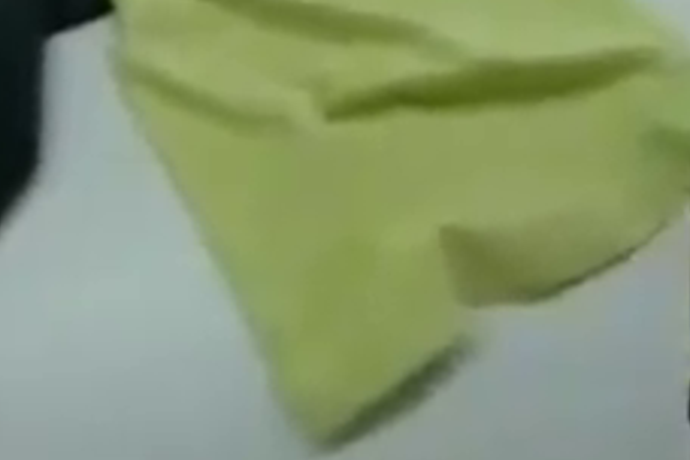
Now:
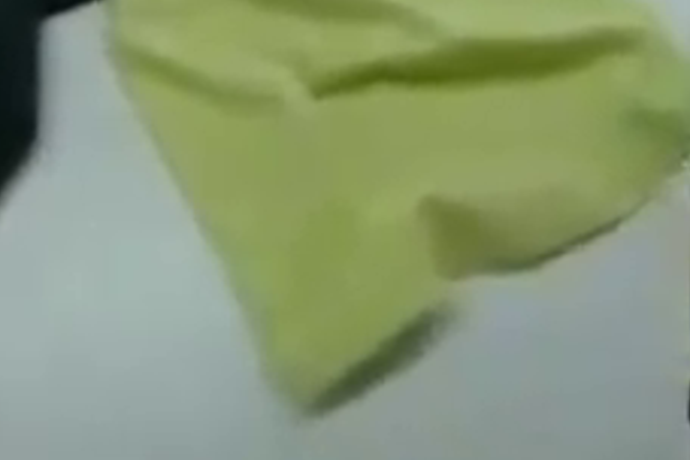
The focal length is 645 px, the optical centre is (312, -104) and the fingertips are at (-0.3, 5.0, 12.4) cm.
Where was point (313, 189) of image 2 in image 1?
[329, 216]
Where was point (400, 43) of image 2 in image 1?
[418, 65]
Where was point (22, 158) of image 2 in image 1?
[27, 181]
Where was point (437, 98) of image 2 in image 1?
[454, 121]
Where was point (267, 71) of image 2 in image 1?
[276, 91]
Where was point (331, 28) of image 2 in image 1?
[345, 49]
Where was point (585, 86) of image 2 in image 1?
[603, 107]
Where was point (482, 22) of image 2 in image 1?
[499, 42]
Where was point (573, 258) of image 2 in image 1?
[592, 285]
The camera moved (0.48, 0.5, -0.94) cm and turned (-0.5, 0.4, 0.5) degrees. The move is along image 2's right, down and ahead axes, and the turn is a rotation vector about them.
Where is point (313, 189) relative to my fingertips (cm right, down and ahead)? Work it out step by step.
Match in image 1: (329, 216)
Lens distortion: too large to triangulate
Depth by eye: about 24.5 cm
Right of the camera: about 0.0 cm
Down from the camera: about 12.0 cm
Offset = (right, down, depth) - fingertips = (0.0, 12.0, 24.5) - (-0.3, 5.0, 12.4) = (0.3, 7.0, 12.1) cm
Between the fingers? no
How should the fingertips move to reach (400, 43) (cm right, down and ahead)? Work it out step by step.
Match in image 1: (418, 65)
Lens distortion: too large to triangulate
Depth by eye: about 30.4 cm
Right of the camera: about 4.3 cm
Down from the camera: about 7.1 cm
Offset = (right, down, depth) - fingertips = (4.3, 7.1, 30.4) - (-0.3, 5.0, 12.4) = (4.6, 2.1, 18.0) cm
Between the fingers? no
